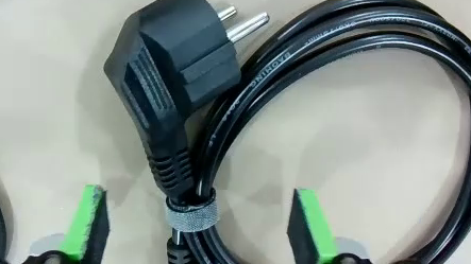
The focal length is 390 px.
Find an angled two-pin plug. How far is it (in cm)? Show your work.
Pixel: (163, 72)
Edges: (131, 116), (238, 66)
Size in the image = sqrt((238 - 131)^2 + (116 - 66)^2) = 118 px
Actual size ≈ 3.7 cm
Distance = focal length * actual size / size in the image = 390 * 3.7 / 118 = 12.2 cm
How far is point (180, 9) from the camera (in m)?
0.11
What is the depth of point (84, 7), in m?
0.14
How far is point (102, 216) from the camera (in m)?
0.13
